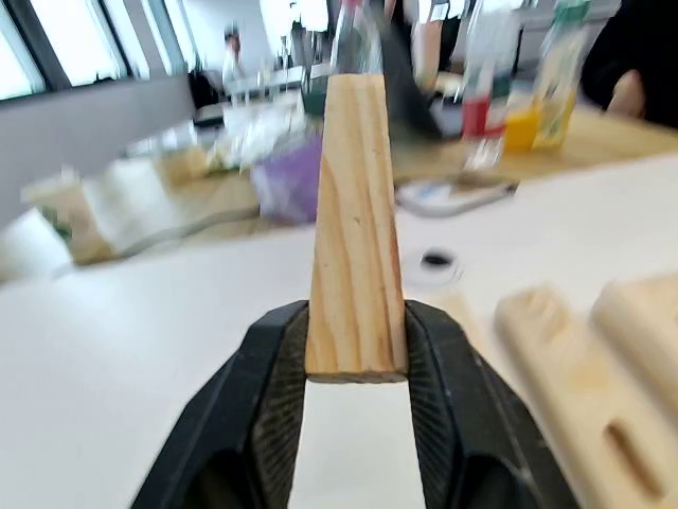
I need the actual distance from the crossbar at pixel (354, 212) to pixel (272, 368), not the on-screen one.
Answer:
6.1 centimeters
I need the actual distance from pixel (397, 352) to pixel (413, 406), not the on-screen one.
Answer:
1.4 centimeters
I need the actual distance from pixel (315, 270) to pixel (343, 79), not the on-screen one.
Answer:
9.7 centimeters
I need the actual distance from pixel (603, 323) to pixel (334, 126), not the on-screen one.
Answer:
17.9 centimeters
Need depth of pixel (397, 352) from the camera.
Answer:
8.6 centimeters
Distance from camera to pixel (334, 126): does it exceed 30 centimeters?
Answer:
No
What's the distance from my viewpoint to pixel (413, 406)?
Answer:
8.0 centimeters
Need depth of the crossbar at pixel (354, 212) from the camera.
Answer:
10.7 centimeters
